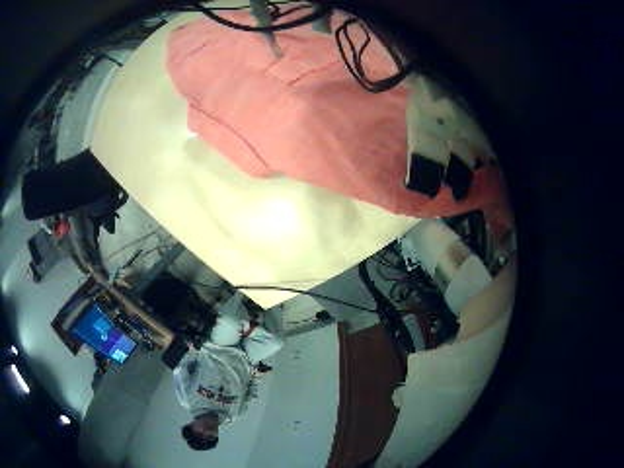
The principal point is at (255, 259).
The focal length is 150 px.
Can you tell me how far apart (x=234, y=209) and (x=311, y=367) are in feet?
5.567

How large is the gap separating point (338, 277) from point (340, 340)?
3.820ft

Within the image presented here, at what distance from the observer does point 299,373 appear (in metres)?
1.280

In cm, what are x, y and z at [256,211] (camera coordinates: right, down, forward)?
(0.2, -8.2, 24.2)

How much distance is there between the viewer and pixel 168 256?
105.3 cm

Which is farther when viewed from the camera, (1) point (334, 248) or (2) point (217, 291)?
(2) point (217, 291)

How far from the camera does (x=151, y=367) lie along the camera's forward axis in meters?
1.421

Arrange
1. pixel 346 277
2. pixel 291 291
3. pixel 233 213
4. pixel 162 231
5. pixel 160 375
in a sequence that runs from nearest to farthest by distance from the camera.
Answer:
1. pixel 233 213
2. pixel 291 291
3. pixel 346 277
4. pixel 162 231
5. pixel 160 375

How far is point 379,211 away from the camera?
0.184 m

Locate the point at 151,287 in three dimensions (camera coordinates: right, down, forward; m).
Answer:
(-1.324, 0.359, 1.596)

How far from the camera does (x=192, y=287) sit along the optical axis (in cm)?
184.1

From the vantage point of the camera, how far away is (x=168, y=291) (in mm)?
1732

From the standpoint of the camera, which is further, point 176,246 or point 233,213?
point 176,246

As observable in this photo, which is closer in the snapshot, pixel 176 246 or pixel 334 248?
pixel 334 248

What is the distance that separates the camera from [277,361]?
1.591 m

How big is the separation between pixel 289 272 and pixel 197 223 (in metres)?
0.218

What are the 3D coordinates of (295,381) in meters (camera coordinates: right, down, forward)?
(0.425, 1.292, 1.226)

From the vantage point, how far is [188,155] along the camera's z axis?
203mm

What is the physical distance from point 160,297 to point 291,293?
187.3 centimetres

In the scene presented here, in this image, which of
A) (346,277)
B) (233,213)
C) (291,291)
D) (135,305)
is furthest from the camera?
(135,305)

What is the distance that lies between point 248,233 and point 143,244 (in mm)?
1816

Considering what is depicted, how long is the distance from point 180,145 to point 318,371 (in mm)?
1797

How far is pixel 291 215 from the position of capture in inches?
9.10
